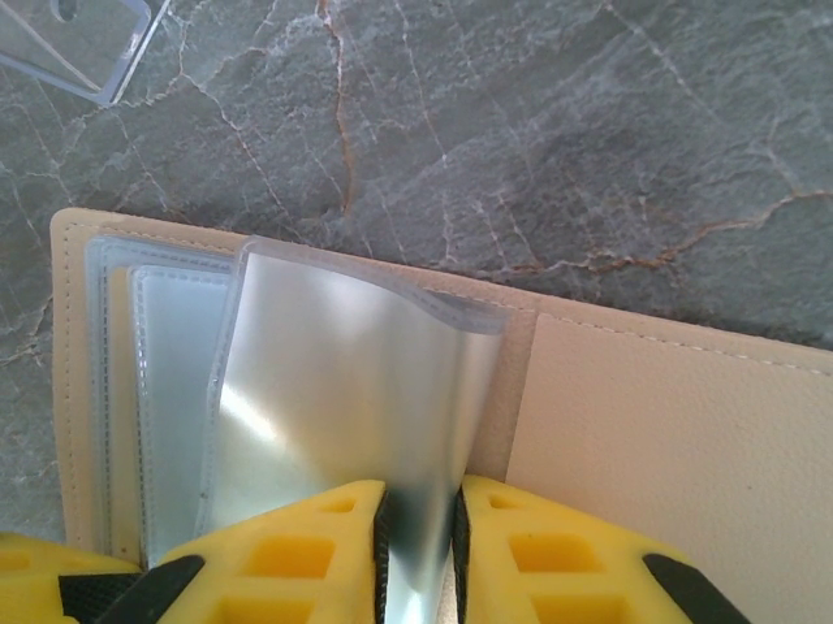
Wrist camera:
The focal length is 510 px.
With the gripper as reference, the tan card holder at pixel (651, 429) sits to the right.
